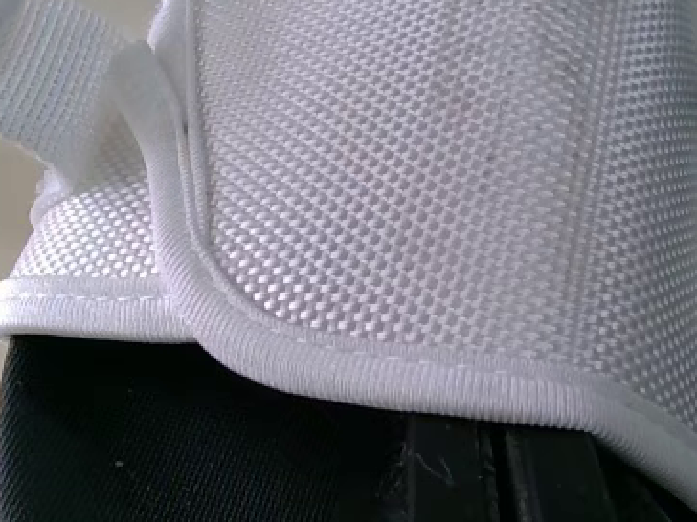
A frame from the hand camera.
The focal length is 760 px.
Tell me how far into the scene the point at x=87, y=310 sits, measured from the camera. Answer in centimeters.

9.3 cm

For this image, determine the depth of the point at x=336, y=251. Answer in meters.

0.079 m

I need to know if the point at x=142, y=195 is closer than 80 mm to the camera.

no

